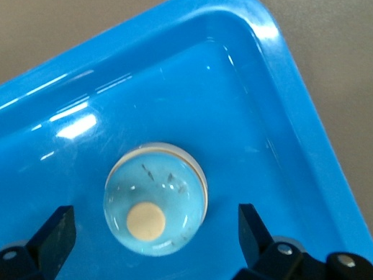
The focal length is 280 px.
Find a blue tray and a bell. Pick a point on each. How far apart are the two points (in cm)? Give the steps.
Blue tray: at (288, 100), depth ~ 14.6 cm
Bell: at (155, 208), depth ~ 14.2 cm
Difference across the image ~ 8.9 cm
Depth difference = 14.6 - 14.2 = 0.4 cm
Distance = sqrt(difference across the image**2 + depth difference**2) = sqrt(8.9**2 + 0.4**2) = 8.9 cm
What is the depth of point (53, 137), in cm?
19.0
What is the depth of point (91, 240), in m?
0.194
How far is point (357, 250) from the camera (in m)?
0.147
